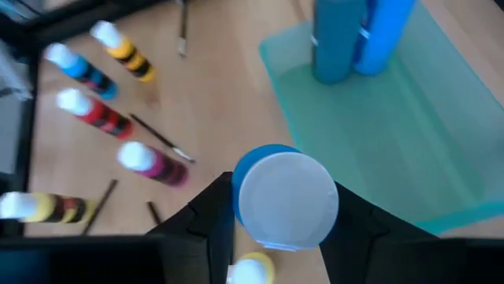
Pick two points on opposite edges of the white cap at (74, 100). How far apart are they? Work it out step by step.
Physical size ≈ 2.7 cm
Edges: (70, 111), (79, 90)
Size in the image = √((79 - 70)² + (111 - 90)²) = 23 px
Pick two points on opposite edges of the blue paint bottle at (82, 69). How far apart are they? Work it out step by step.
Physical size ≈ 3.1 cm
Edges: (76, 80), (88, 61)
Size in the image = √((88 - 76)² + (80 - 61)²) = 22 px
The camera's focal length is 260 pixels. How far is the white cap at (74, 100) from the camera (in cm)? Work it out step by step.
Depth = focal length × physical size / size in the image = 260 × 2.7 / 23 = 30.5 cm
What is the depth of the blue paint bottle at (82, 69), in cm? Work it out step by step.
Depth = focal length × physical size / size in the image = 260 × 3.1 / 22 = 36.6 cm
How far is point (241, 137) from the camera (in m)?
0.343
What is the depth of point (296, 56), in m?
0.368
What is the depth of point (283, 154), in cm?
6.5
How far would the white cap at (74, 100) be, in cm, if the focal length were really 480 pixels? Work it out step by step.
Depth = focal length × physical size / size in the image = 480 × 2.7 / 23 = 56.3 cm
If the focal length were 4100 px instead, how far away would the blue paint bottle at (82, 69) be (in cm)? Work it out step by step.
Depth = focal length × physical size / size in the image = 4100 × 3.1 / 22 = 577.7 cm
